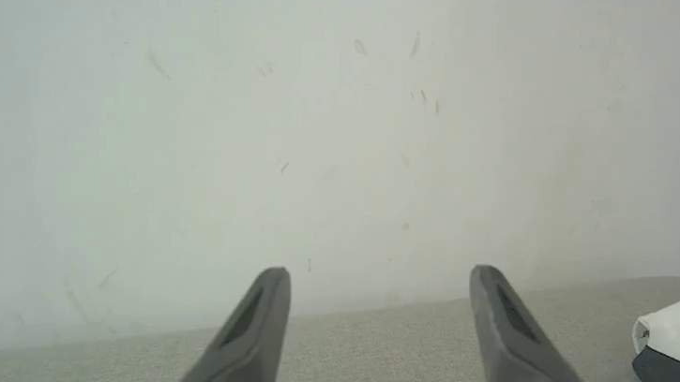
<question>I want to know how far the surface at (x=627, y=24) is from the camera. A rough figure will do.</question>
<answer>Looks like 0.55 m.</answer>
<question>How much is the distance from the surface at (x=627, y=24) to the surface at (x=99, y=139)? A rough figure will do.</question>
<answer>My estimate is 0.62 m.</answer>
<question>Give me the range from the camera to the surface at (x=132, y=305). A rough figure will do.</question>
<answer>Roughly 0.55 m from the viewpoint.</answer>
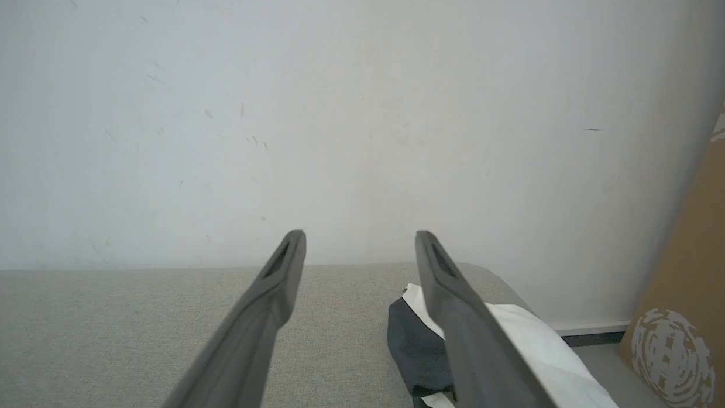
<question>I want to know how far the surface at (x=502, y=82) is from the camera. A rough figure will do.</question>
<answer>Looks like 0.53 m.</answer>
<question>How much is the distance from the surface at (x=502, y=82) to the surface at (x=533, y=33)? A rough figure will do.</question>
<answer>My estimate is 0.09 m.</answer>
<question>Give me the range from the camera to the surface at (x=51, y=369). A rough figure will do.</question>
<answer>Roughly 0.28 m from the viewpoint.</answer>
